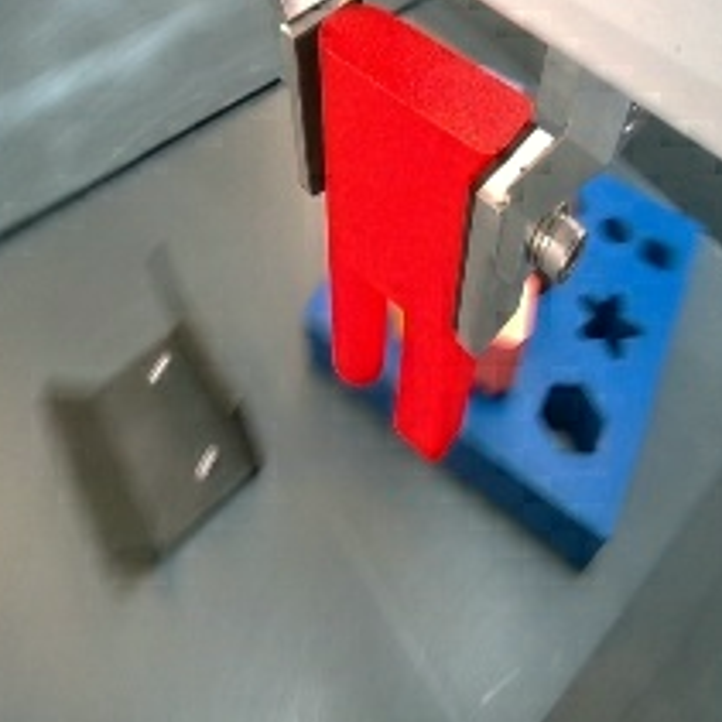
For the log: distance between pixel (302, 388) and pixel (42, 576)?
A. 9cm B. 20cm
B.
what's the real distance pixel (165, 272) to pixel (42, 679)
A. 25cm B. 18cm C. 13cm D. 35cm
A.
Determine whether pixel (165, 272) or pixel (443, 460) is closer to the camera.
A. pixel (165, 272) B. pixel (443, 460)
B.
Identify the one closer to the camera: pixel (398, 224) or pixel (42, 576).
A. pixel (398, 224) B. pixel (42, 576)
A.
Let me check the distance from pixel (398, 224) to pixel (15, 699).
A. 68cm B. 35cm
B.
